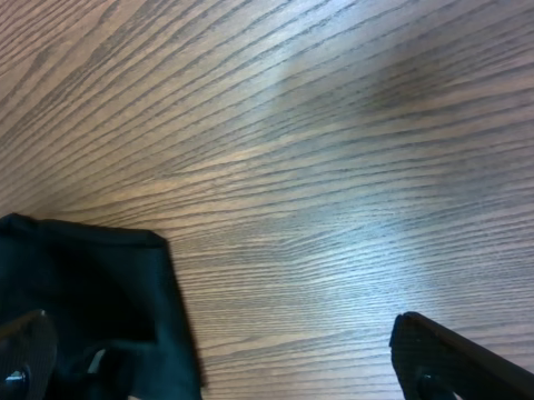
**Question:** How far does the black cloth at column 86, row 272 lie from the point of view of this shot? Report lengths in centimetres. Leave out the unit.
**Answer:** 34.1

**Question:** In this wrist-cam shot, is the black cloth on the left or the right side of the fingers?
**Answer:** left

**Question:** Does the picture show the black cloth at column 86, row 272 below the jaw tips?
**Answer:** no

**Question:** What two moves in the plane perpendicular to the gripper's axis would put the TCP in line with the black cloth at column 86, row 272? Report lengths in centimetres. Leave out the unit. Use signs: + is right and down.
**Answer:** [-13.1, 13.5]

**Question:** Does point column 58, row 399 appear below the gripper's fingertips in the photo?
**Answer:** yes

